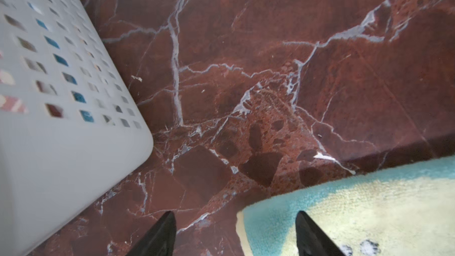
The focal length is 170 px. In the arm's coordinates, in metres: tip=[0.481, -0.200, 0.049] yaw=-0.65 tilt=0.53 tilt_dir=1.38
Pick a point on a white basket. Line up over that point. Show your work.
White basket: at (73, 135)
Where the gripper would land: (246, 196)
Offset right in the picture ≈ -0.058 m
Offset up in the picture ≈ 0.046 m
Picture right, in the arm's axes = (cos(yaw), sin(yaw)) = (cos(-0.65), sin(-0.65)) = (0.796, -0.605)
Picture up, in the arm's axes = (-sin(yaw), cos(yaw)) = (0.605, 0.796)
Move = offset right · picture right + offset up · picture up = -0.058 · (0.796, -0.605) + 0.046 · (0.605, 0.796) = (-0.018, 0.072) m
Target = tip + move = (0.481, -0.200) + (-0.018, 0.072) = (0.463, -0.128) m
Length of the move = √((-0.018)² + 0.072²) = 0.074 m
Lined up to begin with (within 0.02 m)? 0.074 ≥ 0.02, so no
